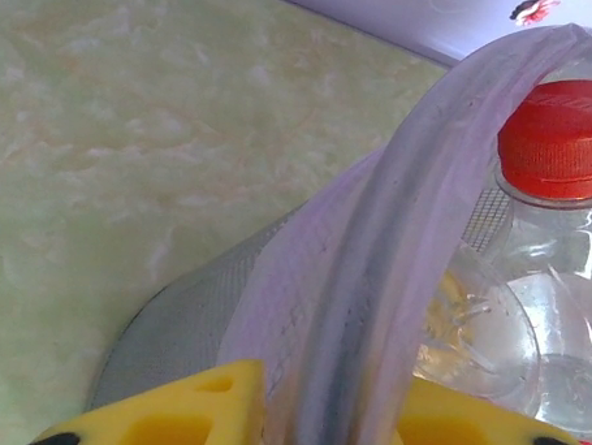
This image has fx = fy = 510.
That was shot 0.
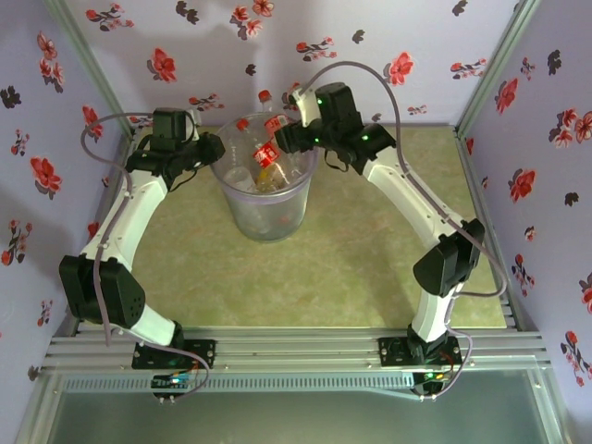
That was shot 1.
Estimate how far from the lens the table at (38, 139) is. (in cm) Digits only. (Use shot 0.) 32.7
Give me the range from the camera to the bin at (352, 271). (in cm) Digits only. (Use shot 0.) 7.4
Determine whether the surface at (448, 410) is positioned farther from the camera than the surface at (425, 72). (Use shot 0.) No.
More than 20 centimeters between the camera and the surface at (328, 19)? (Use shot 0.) Yes.
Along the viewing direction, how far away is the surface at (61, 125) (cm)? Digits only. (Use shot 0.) 33.6
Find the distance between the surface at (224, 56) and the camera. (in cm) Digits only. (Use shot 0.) 41.2
